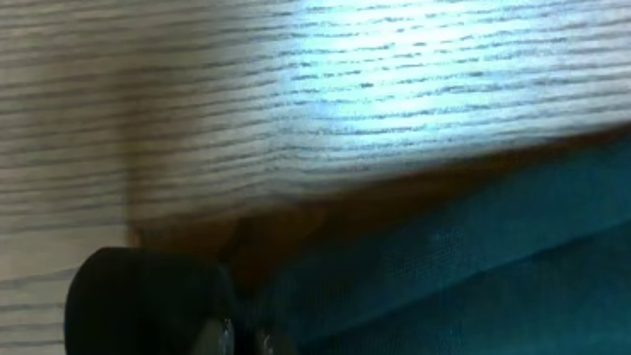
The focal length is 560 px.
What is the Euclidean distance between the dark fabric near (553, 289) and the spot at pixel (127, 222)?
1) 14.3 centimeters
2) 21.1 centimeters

1) 14.3 centimeters

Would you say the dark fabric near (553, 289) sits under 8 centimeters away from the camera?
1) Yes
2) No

2) No

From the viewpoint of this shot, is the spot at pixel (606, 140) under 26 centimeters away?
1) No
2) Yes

2) Yes

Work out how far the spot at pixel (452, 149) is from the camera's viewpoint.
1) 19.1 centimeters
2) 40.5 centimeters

1) 19.1 centimeters

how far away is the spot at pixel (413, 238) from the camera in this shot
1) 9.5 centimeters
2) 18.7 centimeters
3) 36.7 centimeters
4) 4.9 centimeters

2) 18.7 centimeters

